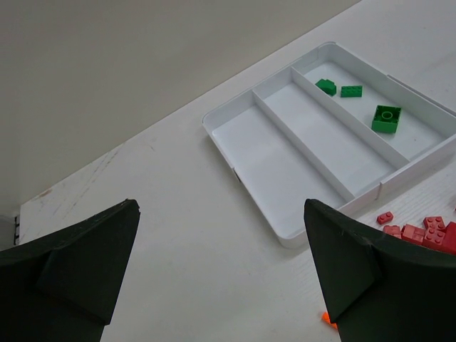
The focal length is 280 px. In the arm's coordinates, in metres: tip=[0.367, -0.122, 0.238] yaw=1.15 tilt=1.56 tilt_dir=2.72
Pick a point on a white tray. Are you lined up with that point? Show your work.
White tray: pixel (296, 144)
Going straight down, the gripper lands at: (284, 305)
Error right in the image ≈ 0.049 m
Error up in the image ≈ 0.218 m
Image right, in the arm's axes = (cos(yaw), sin(yaw)) = (cos(1.15), sin(1.15)) = (0.408, 0.913)
Image up, in the arm's axes = (-sin(yaw), cos(yaw)) = (-0.913, 0.408)
Move = error right × image right + error up × image up = 0.049 × (0.408, 0.913) + 0.218 × (-0.913, 0.408) = (-0.179, 0.134) m
New position = tip + move = (0.367, -0.122) + (-0.179, 0.134) = (0.188, 0.012) m
Length of the move = √((-0.179)² + 0.134²) = 0.224 m
Lined up (within 0.02 m)? 0.224 ≥ 0.02, so no
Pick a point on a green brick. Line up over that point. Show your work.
Green brick: pixel (387, 117)
Going straight down, the gripper lands at: (284, 305)
Error right in the image ≈ 0.180 m
Error up in the image ≈ 0.227 m
Image right, in the arm's axes = (cos(yaw), sin(yaw)) = (cos(1.15), sin(1.15)) = (0.408, 0.913)
Image up, in the arm's axes = (-sin(yaw), cos(yaw)) = (-0.913, 0.408)
Move = error right × image right + error up × image up = 0.180 × (0.408, 0.913) + 0.227 × (-0.913, 0.408) = (-0.134, 0.257) m
New position = tip + move = (0.367, -0.122) + (-0.134, 0.257) = (0.233, 0.135) m
Length of the move = √((-0.134)² + 0.257²) = 0.290 m
Lined up before the move (within 0.02 m)? 0.290 ≥ 0.02, so no
